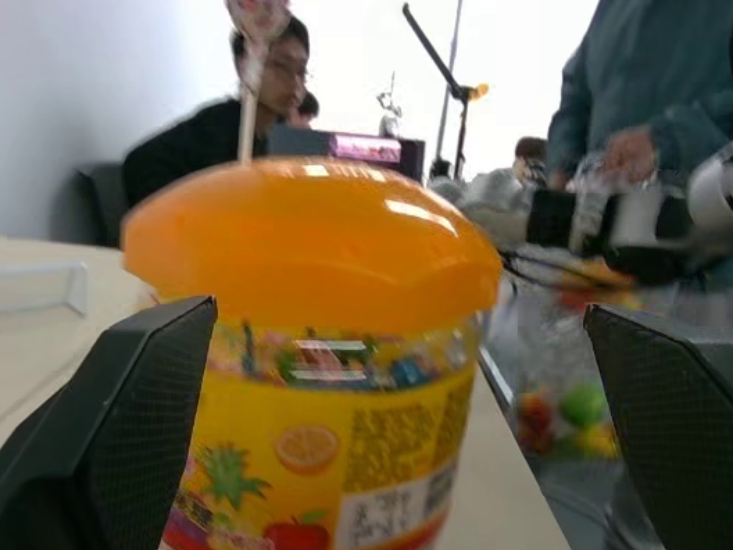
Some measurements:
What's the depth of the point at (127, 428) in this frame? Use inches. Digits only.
2.5

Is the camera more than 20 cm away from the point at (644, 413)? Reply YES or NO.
NO

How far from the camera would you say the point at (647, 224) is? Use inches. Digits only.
15.5

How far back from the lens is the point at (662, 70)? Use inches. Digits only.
35.9

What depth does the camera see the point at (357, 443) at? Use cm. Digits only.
16.4

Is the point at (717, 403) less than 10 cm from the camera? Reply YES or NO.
YES

